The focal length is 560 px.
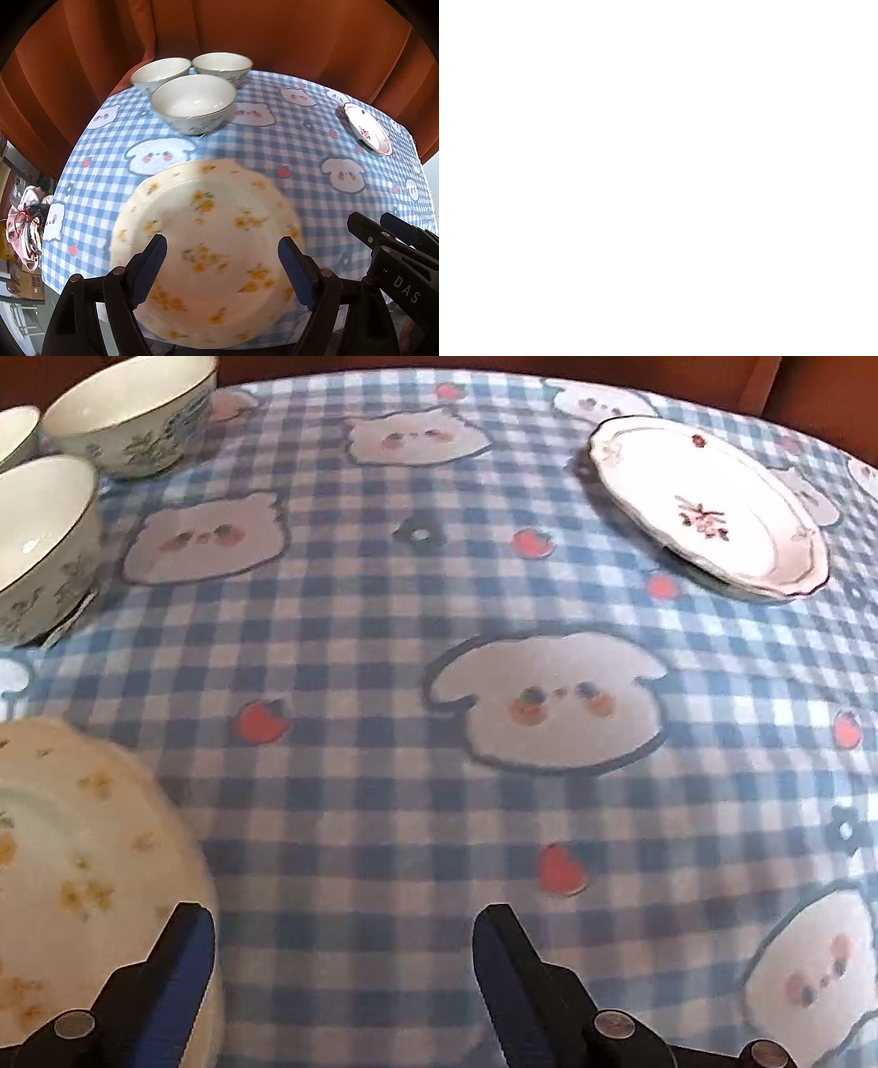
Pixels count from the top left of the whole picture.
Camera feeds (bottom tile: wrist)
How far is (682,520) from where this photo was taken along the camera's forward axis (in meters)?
0.33

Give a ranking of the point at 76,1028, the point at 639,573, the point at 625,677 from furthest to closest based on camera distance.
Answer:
the point at 639,573
the point at 625,677
the point at 76,1028

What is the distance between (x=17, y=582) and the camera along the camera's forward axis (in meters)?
0.18

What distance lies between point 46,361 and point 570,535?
43.7 cm

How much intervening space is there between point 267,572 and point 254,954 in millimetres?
194

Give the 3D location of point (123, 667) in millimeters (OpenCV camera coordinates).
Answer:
(-154, -26, 244)

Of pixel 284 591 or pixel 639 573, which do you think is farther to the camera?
pixel 639 573

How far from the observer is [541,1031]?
75mm

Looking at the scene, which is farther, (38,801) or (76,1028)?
(38,801)

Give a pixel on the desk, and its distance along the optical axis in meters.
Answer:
(437, 663), 0.257 meters

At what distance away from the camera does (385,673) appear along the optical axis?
0.827 feet

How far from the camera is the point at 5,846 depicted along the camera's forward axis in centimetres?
17.1

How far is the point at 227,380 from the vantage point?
0.40m

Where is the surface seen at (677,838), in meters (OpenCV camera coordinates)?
(0.105, 0.051, 0.222)

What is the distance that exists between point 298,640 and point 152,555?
118 millimetres

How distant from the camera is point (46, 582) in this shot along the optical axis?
197mm

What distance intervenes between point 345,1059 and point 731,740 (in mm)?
226

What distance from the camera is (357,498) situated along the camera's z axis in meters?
0.32
